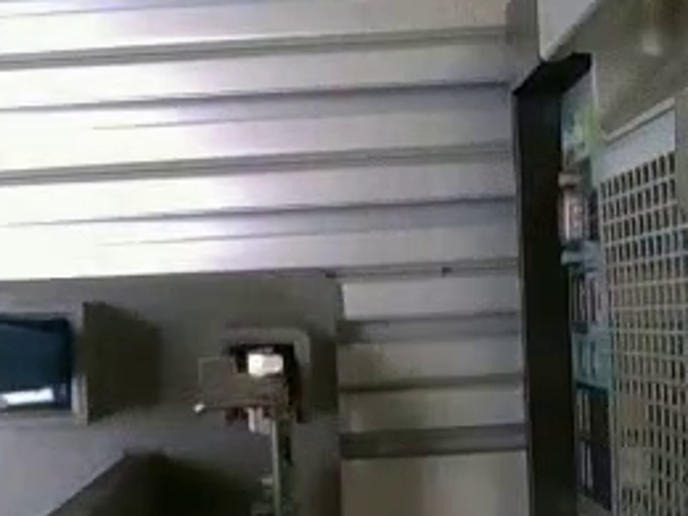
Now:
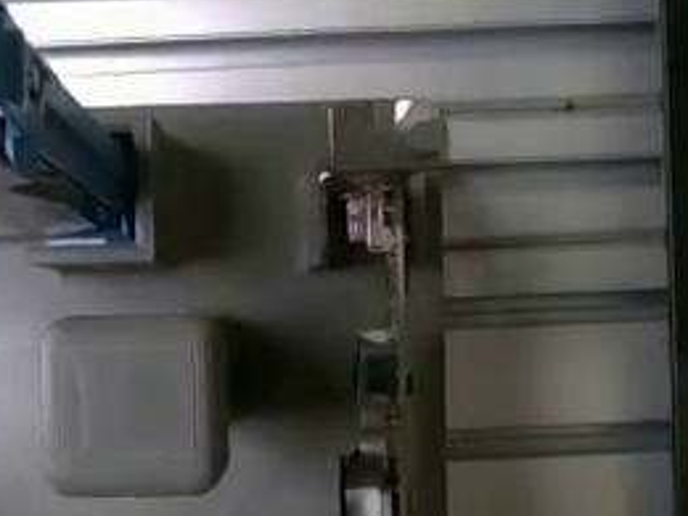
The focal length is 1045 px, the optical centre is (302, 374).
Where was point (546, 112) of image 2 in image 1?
[426, 276]
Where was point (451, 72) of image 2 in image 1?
[347, 242]
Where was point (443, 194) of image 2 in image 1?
[337, 347]
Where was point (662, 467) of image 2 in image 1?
out of view
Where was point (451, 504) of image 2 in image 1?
out of view
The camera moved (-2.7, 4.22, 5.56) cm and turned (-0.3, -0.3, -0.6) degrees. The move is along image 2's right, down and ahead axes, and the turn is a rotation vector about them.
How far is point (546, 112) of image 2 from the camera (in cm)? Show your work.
Same point in image 1: (426, 276)
Lens distortion: small
Without the rotation = (426, 276) rotated by (0.3, 0.3, 0.6) degrees = (433, 272)
Disparity in y = 272 - 112 = 160 px
Pixels from centre = 272 - 374 = -102 px
Depth = (focal length × move down - pixels from centre × move ahead) / disparity = (1045 × 4.22 - (-102) × 5.56) / 160 = (4409.9 - (-567.12)) / 160 = 4977.02 / 160 = 31.1 cm
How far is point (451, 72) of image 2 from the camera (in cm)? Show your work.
Same point in image 1: (347, 242)
Lens distortion: small
Without the rotation = (347, 242) rotated by (0.3, 0.3, 0.6) degrees = (354, 237)
Disparity in y = 237 - 72 = 165 px
Pixels from centre = 237 - 374 = -137 px
Depth = (focal length × move down - pixels from centre × move ahead) / disparity = (1045 × 4.22 - (-137) × 5.56) / 165 = (4409.9 - (-761.72)) / 165 = 5171.62 / 165 = 31.3 cm
